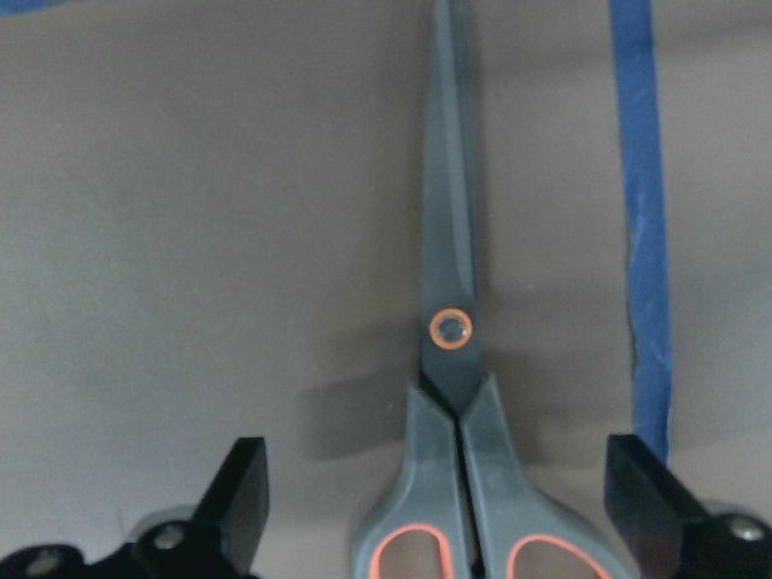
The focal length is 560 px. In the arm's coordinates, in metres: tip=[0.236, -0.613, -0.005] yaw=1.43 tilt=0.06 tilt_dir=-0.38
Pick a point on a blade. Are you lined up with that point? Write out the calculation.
Blade: at (451, 370)
Spot straight below the gripper: (432, 491)
Gap right in the image ≈ 0.005 m
Gap up in the image ≈ 0.038 m
Image right, in the arm's axes = (cos(yaw), sin(yaw)) = (cos(1.43), sin(1.43)) = (0.140, 0.990)
Image up, in the arm's axes = (-sin(yaw), cos(yaw)) = (-0.990, 0.140)
Move = gap right * image right + gap up * image up = 0.005 * (0.140, 0.990) + 0.038 * (-0.990, 0.140) = (-0.037, 0.010) m
Goal = tip + move = (0.236, -0.613) + (-0.037, 0.010) = (0.199, -0.603) m
Distance to move = sqrt((-0.037)^2 + 0.010^2) = 0.038 m
Lined up (within 0.02 m)? 0.038 >= 0.02, so no
